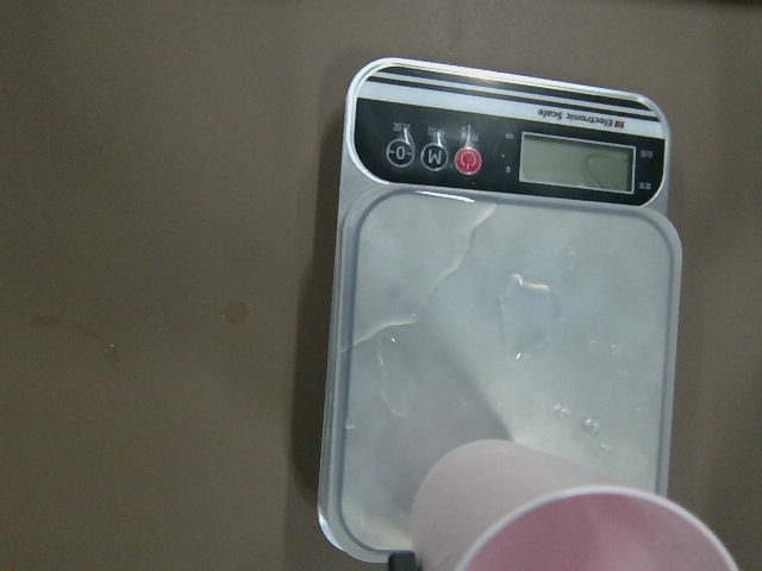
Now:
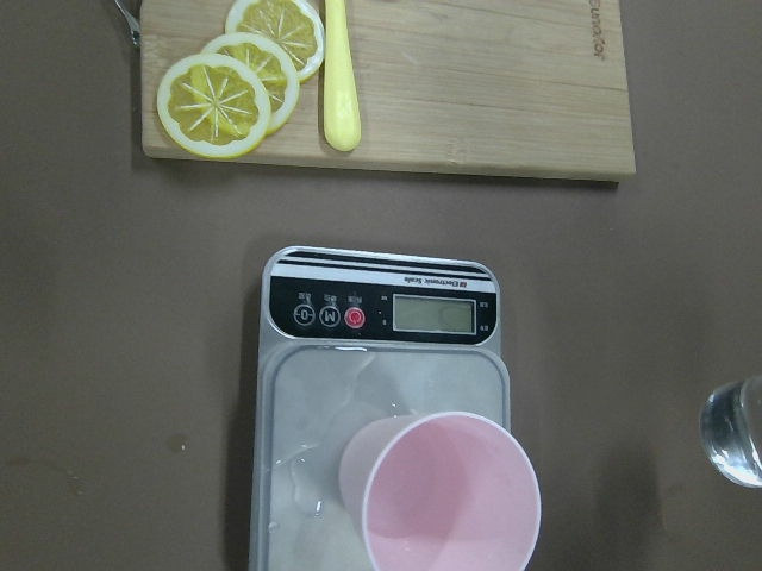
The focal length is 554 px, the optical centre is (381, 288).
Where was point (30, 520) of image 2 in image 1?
[61, 392]
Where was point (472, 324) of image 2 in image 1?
[628, 179]
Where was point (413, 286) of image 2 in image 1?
[550, 122]
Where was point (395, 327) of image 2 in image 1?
[523, 177]
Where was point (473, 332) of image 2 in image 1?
[629, 190]
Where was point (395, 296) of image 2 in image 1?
[525, 135]
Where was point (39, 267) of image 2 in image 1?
[65, 79]
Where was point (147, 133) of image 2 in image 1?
out of view
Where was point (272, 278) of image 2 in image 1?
[359, 101]
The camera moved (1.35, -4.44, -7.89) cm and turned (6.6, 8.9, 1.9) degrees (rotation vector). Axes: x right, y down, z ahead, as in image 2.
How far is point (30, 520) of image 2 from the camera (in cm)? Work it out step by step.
Same point in image 1: (61, 392)
Lens distortion: small
Corrected for the turn = (61, 392) rotated by (-6.6, -8.9, -1.9) degrees = (-74, 490)
Shift in x = -74 - 30 = -104 px
Pixels from centre = -74 - 381 = -455 px
Depth = (focal length * move right - pixels from centre * move ahead) / shift = (554 * 1.35 - (-455) * (-7.89)) / (-104) = (747.9 - 3589.95) / (-104) = -2842.05 / (-104) = 27.3 cm
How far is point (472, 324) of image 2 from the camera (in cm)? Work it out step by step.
Same point in image 1: (628, 179)
Lens distortion: small
Corrected for the turn = (628, 179) rotated by (-6.6, -8.9, -1.9) degrees = (525, 242)
Shift in y = 242 - 324 = -82 px
Pixels from centre = 242 - 288 = -46 px
Depth = (focal length * move down - pixels from centre * move ahead) / shift = (554 * (-4.44) - (-46) * (-7.89)) / (-82) = (-2459.76 - 362.94) / (-82) = -2822.7 / (-82) = 34.4 cm
